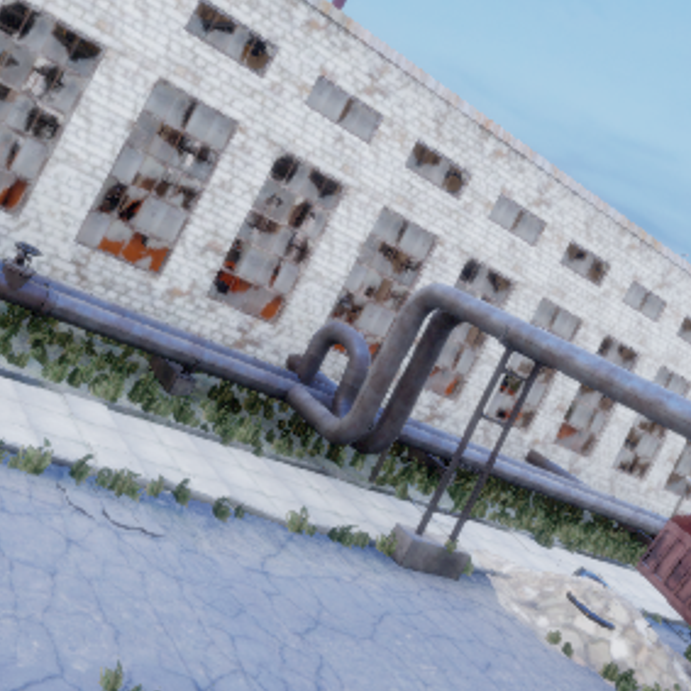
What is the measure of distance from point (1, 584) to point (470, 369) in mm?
23840

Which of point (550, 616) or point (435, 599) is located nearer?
point (435, 599)

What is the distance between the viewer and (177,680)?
9316 mm

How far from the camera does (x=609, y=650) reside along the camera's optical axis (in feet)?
58.1

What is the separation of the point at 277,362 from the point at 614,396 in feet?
43.8

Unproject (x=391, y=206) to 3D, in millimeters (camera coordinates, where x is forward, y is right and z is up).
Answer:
(26140, 1526, 4800)

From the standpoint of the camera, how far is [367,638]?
42.4 feet

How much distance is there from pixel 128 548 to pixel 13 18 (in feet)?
98.0

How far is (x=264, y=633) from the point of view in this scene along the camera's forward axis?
11.3m

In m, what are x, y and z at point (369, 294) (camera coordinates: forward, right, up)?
(50.81, 1.45, 3.62)

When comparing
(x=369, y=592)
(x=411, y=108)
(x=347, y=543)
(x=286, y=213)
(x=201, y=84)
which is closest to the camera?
(x=369, y=592)

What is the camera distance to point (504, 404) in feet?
127

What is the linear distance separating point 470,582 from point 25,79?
52.2 meters

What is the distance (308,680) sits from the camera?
10.9 m

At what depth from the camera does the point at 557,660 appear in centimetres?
1661

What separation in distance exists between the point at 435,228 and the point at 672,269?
13685mm

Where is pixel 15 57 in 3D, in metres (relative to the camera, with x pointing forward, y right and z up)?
(33.85, -15.62, 13.57)

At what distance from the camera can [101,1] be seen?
18533 millimetres

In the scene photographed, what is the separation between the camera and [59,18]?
18.2 metres

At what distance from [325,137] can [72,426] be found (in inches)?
519

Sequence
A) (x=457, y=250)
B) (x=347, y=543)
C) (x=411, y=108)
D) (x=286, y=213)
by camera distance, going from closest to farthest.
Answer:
1. (x=347, y=543)
2. (x=411, y=108)
3. (x=457, y=250)
4. (x=286, y=213)

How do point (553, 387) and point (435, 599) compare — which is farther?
point (553, 387)

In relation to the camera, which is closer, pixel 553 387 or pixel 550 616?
pixel 550 616
